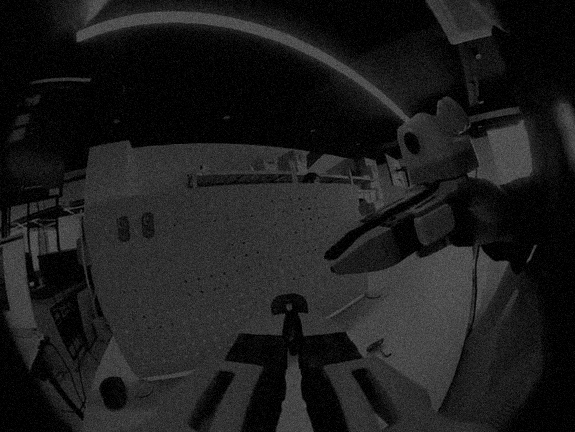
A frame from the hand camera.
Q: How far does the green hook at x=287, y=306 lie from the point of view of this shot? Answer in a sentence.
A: Along the camera's viewing axis, the green hook at x=287, y=306 is 11.9 cm out.
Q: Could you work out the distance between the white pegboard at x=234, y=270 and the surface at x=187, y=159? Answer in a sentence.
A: A straight line from the white pegboard at x=234, y=270 to the surface at x=187, y=159 would be 289.2 cm long.
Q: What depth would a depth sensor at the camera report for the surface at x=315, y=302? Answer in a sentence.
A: The z-distance from the camera to the surface at x=315, y=302 is 45.4 cm.
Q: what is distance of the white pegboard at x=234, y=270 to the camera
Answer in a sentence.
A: The range from the camera to the white pegboard at x=234, y=270 is 35.0 cm.
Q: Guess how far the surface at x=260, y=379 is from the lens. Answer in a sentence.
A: The range from the camera to the surface at x=260, y=379 is 4.6 cm.
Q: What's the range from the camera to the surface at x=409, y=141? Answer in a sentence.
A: The surface at x=409, y=141 has a depth from the camera of 14.0 cm.
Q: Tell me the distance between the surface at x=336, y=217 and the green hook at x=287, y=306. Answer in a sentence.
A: The segment joining the surface at x=336, y=217 and the green hook at x=287, y=306 has a length of 42.8 cm.
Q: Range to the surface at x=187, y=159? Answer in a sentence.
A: Relative to the camera, the surface at x=187, y=159 sits at a depth of 256.7 cm.
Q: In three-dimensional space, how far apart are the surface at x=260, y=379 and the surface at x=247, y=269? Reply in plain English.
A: Straight-line distance, the surface at x=260, y=379 to the surface at x=247, y=269: 33.0 cm.
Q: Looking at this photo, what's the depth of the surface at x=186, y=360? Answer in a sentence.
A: Along the camera's viewing axis, the surface at x=186, y=360 is 26.6 cm out.
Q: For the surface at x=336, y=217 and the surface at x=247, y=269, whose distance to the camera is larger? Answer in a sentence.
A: Comparing the surface at x=336, y=217 with the surface at x=247, y=269, the object at greater depth is the surface at x=336, y=217.
